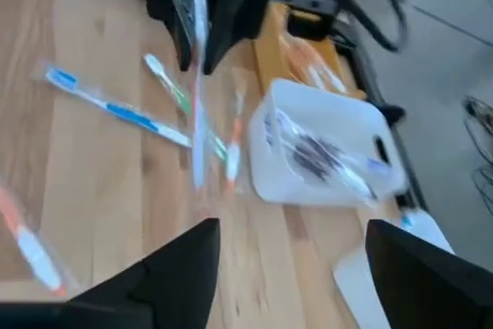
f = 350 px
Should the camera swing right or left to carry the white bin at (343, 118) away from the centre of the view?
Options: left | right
left
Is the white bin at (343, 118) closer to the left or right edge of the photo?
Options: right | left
right
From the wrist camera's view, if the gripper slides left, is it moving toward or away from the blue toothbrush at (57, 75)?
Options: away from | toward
toward
